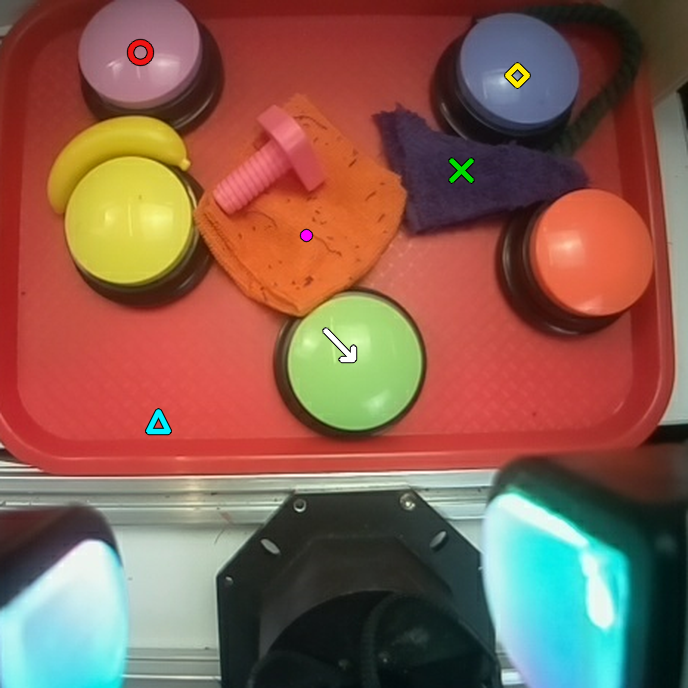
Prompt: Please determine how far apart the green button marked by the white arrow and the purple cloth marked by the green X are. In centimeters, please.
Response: My estimate is 12.8 centimeters.

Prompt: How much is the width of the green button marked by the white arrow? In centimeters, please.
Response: 8.3 centimeters wide.

